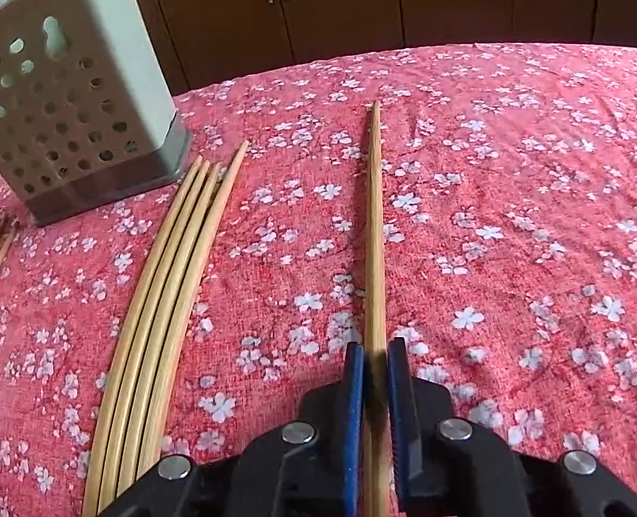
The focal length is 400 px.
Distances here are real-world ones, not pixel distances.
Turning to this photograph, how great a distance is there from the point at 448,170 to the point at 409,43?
4.193 ft

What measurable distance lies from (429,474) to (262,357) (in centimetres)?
8.9

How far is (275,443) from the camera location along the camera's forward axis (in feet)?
0.236

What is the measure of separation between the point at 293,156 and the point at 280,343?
0.114 metres

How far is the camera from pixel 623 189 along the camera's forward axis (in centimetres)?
15.5

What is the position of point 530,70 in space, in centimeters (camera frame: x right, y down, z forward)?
(15.4, -14.2, 24.6)

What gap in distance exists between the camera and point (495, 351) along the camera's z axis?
0.405ft

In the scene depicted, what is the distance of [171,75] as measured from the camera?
1230mm

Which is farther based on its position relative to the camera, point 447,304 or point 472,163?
point 472,163

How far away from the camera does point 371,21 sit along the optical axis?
1.160 meters

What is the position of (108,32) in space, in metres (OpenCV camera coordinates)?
(-0.108, -0.109, 0.156)

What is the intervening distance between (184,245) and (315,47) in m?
1.256

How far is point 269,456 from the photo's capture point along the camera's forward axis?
0.068 m

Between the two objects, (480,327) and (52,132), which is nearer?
(480,327)

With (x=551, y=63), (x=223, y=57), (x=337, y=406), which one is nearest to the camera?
(x=337, y=406)

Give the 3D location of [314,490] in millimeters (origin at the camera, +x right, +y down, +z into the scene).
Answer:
(-2, 41, 62)

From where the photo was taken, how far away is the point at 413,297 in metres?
0.145

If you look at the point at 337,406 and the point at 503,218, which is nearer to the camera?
the point at 337,406

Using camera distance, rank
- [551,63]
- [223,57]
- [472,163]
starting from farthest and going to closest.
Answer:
[223,57]
[551,63]
[472,163]

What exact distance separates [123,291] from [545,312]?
18.5cm

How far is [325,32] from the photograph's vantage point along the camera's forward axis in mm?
1185

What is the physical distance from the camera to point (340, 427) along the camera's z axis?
0.077 m

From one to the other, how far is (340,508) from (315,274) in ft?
0.357
